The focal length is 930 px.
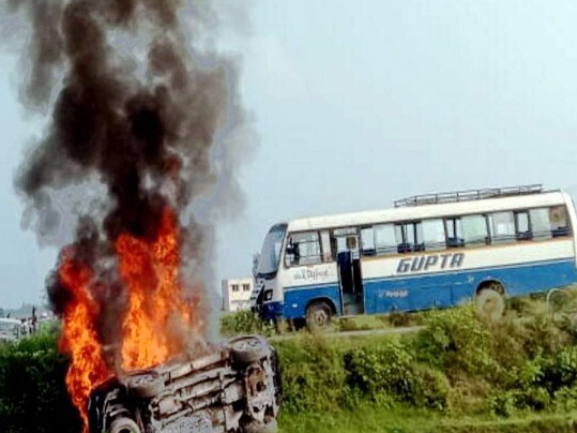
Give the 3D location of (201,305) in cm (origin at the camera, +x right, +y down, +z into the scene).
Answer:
(-159, 164, 1706)

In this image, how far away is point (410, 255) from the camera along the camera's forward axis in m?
23.1

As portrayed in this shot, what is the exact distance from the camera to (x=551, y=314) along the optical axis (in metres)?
18.5

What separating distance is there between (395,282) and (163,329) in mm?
8280

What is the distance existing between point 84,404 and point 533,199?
42.4ft

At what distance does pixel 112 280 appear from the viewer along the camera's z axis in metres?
17.0

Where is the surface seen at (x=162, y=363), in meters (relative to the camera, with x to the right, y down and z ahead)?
(-2.04, 2.37, 15.00)

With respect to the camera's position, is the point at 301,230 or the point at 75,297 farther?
the point at 301,230

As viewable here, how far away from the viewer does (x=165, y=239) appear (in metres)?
17.3

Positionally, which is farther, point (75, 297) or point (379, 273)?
point (379, 273)

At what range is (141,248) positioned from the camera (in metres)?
17.1

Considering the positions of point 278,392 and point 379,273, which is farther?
point 379,273

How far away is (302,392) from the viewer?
56.5 feet

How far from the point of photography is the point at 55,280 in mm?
16951

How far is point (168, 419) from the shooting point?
46.8 feet

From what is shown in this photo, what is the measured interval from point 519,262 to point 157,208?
10.0 meters

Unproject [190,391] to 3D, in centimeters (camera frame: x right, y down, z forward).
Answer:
(-155, 275, 1465)

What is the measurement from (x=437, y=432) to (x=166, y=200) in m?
6.45

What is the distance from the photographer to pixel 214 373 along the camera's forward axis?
587 inches

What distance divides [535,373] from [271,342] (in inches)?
194

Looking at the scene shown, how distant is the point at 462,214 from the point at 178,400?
436 inches
